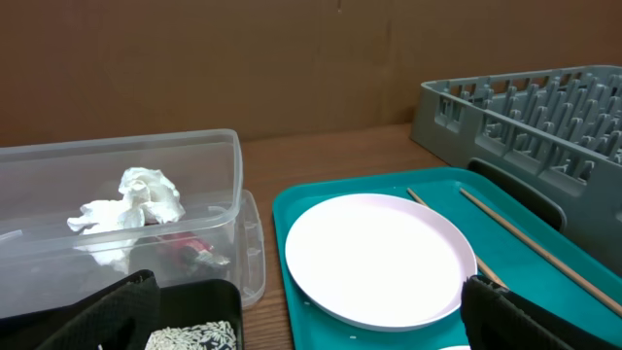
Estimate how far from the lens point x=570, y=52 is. roughly 27.4 in
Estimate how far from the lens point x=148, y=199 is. roughly 12.2 in
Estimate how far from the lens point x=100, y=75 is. roughly 19.9 in
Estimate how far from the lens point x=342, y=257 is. roughly 13.0 in
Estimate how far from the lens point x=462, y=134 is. roughly 19.1 in
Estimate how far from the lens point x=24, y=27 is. roughly 18.0 in
